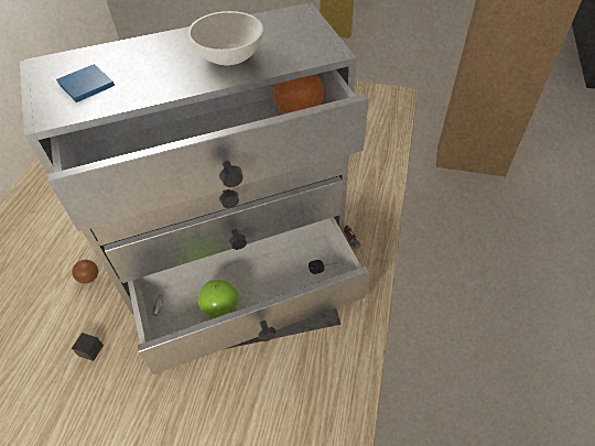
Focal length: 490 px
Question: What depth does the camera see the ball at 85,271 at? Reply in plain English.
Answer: It's 86.2 centimetres away.

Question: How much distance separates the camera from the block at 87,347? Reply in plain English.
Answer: 78.0 centimetres from the camera.

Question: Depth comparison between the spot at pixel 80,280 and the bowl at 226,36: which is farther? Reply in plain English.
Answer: The spot at pixel 80,280 is the more distant one.

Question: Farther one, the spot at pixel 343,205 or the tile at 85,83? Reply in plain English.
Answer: The spot at pixel 343,205 is further.

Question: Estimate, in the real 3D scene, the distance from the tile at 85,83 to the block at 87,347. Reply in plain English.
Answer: Best guess: 41.7 centimetres.

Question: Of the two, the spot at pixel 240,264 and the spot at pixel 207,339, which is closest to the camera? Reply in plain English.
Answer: Going with the spot at pixel 207,339.

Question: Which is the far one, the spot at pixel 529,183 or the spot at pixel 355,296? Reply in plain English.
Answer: The spot at pixel 529,183, I'd say.

